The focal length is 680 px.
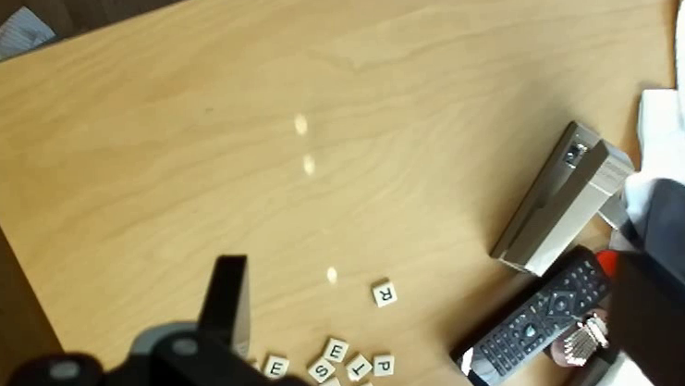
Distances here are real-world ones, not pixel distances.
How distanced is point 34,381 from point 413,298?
52.5cm

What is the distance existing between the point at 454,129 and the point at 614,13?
173 millimetres

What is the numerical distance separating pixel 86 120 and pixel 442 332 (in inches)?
14.24

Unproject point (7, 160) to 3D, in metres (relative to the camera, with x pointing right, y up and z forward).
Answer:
(-0.244, 0.024, 0.481)

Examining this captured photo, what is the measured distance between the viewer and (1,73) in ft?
1.52

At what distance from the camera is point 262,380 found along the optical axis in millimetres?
99

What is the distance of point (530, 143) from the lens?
0.60 metres

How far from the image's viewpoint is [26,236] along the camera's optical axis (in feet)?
1.63

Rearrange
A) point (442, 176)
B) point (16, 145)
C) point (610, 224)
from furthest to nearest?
1. point (610, 224)
2. point (442, 176)
3. point (16, 145)

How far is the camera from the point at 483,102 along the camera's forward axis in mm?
577

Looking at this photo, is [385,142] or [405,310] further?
[405,310]

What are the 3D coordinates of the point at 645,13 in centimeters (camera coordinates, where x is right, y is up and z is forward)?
(26.3, 15.6, 60.7)

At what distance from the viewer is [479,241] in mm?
613

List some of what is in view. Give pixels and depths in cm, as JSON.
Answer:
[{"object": "spatula", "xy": [679, 230], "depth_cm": 69.0}, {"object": "black remote", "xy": [532, 319], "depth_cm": 62.2}]

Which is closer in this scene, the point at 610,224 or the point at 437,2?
the point at 437,2

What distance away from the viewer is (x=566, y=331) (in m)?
0.65

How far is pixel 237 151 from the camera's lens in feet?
1.74

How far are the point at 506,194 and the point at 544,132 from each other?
6.3 centimetres
